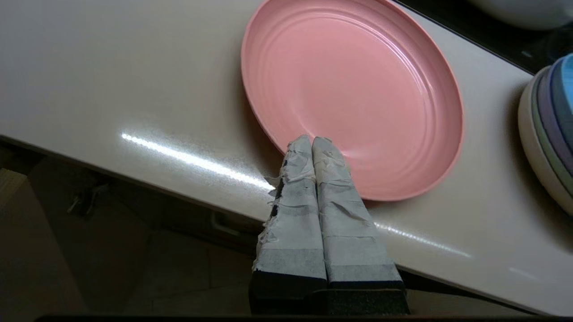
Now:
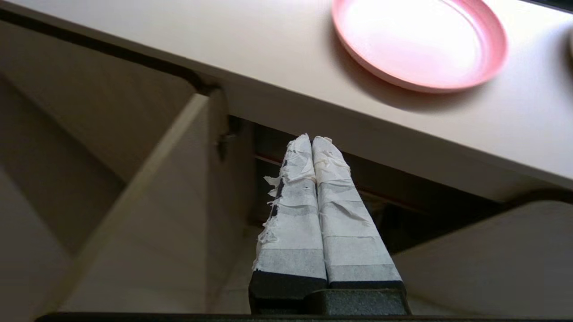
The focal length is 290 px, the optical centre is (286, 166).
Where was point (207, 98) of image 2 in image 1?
[20, 179]
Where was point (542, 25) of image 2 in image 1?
[493, 81]
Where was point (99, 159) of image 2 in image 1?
out of view
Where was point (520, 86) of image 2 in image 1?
[466, 169]
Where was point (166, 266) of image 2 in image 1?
out of view
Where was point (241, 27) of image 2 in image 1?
[84, 58]
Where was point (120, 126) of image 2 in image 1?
out of view
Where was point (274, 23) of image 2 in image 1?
[149, 53]
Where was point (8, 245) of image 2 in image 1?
out of view
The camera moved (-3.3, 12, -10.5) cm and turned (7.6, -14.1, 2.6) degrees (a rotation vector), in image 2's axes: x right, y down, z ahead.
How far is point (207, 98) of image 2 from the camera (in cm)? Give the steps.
Same point in image 1: (20, 179)
Lens distortion: small
Corrected for the turn = (20, 179) rotated by (-7.6, 14.1, -2.6) degrees = (128, 222)
Parallax in y = 222 - 98 = 124 px
Pixels from centre = 222 - 166 = 56 px
Depth = (focal length * move down - pixels from centre * move ahead) / parallax = (290 * 12 - 56 * (-10.5)) / 124 = (3480 - (-588)) / 124 = 4068 / 124 = 32.8 cm
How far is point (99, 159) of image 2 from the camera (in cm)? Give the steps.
Same point in image 1: out of view, so can't triangulate
Depth by eye: about 82.9 cm
